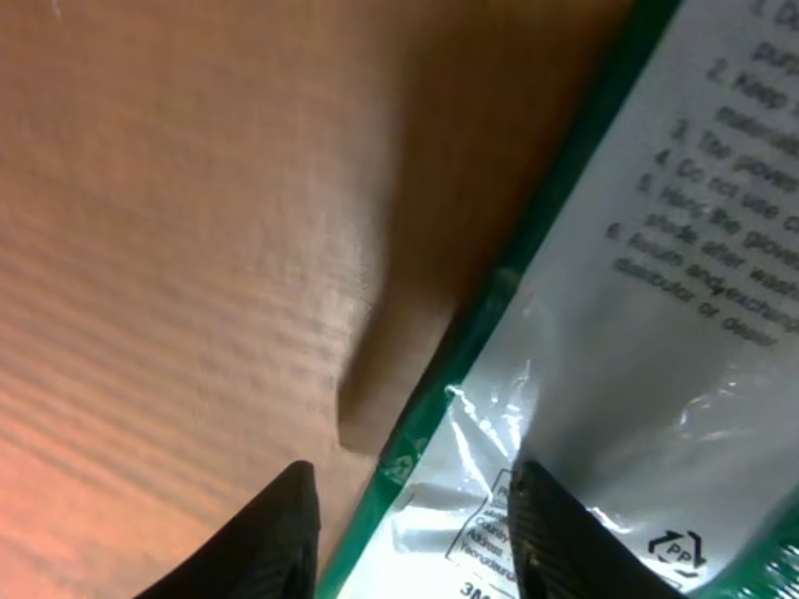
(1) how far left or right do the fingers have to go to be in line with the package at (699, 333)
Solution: Right: 4.4 centimetres
